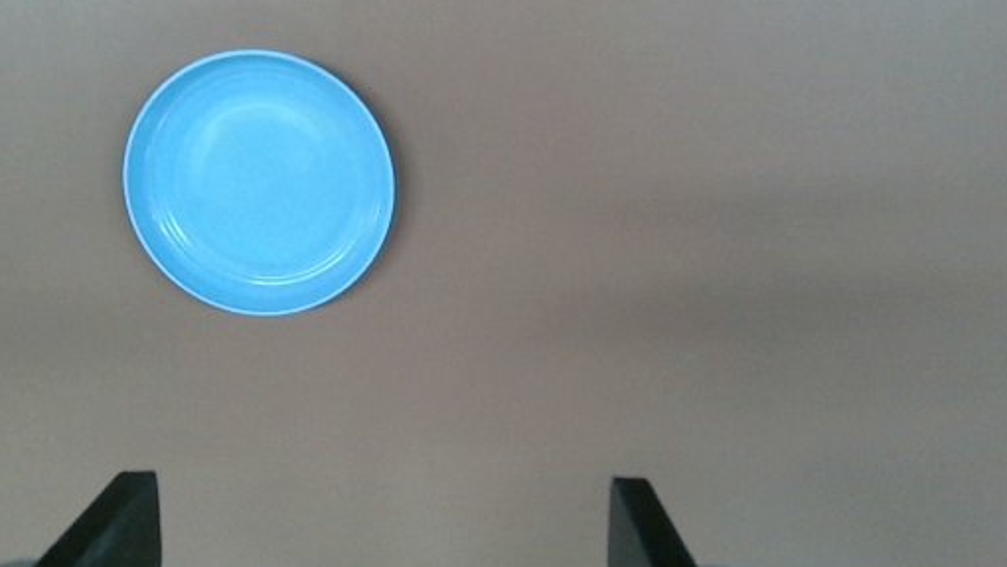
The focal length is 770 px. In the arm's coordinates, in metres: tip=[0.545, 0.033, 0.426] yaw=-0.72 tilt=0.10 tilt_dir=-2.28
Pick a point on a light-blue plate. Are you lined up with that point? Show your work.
Light-blue plate: at (259, 164)
Spot straight below the gripper: (420, 170)
Error right in the picture ≈ -0.122 m
Error up in the picture ≈ 0.007 m
Picture right, in the arm's axes = (cos(yaw), sin(yaw)) = (cos(-0.72), sin(-0.72)) = (0.752, -0.659)
Picture up, in the arm's axes = (-sin(yaw), cos(yaw)) = (0.659, 0.752)
Move = error right × picture right + error up × picture up = -0.122 × (0.752, -0.659) + 0.007 × (0.659, 0.752) = (-0.087, 0.086) m
Goal = tip + move = (0.545, 0.033) + (-0.087, 0.086) = (0.458, 0.119) m
Length of the move = √((-0.087)² + 0.086²) = 0.122 m
Lined up (within 0.02 m)? 0.122 ≥ 0.02, so no
